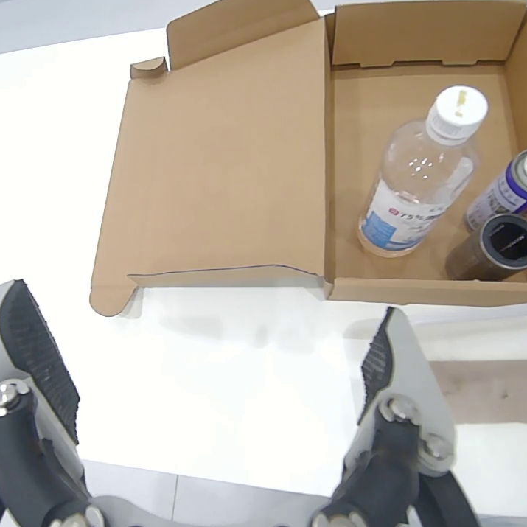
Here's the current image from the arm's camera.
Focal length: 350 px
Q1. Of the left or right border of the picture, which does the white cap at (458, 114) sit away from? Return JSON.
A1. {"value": "left"}

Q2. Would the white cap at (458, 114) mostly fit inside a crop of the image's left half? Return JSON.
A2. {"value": "no"}

